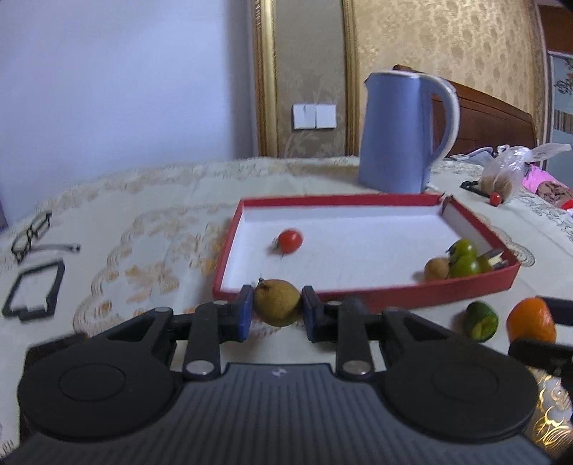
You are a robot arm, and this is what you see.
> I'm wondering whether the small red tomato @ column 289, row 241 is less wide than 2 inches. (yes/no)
yes
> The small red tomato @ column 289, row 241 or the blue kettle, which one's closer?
small red tomato
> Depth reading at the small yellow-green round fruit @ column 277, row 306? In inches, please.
5.2
